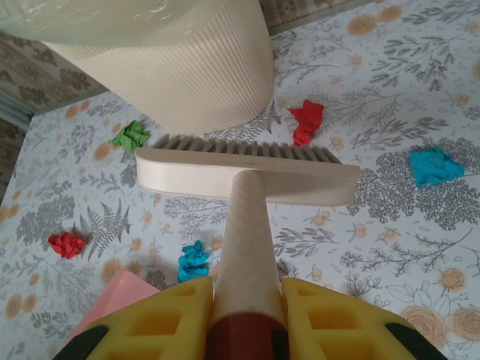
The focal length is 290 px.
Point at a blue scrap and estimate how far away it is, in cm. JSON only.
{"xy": [433, 166], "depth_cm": 30.5}
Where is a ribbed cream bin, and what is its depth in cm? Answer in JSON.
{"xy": [207, 82], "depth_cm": 35.5}
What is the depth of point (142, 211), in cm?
46.6
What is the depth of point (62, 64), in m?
0.627
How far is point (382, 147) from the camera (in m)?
0.354
